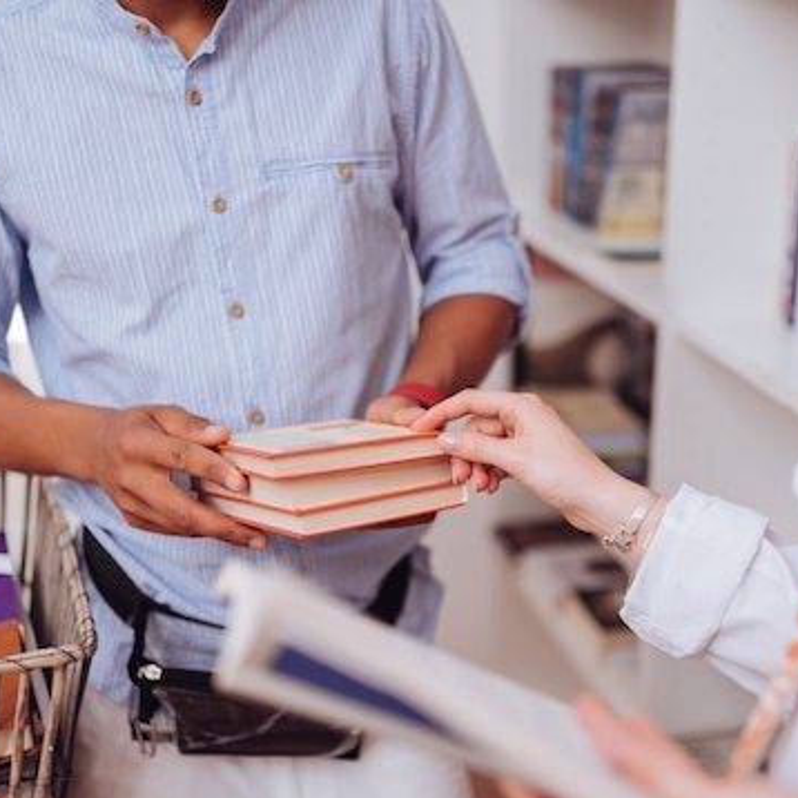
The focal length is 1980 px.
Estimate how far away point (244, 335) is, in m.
1.54
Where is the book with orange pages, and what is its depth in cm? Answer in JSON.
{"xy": [326, 446], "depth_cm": 139.9}
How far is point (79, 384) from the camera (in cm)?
159.1
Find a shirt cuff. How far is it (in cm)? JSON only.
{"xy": [692, 571], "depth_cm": 134.5}
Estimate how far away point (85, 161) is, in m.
1.52
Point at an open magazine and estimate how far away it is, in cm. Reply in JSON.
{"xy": [442, 714], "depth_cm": 101.1}
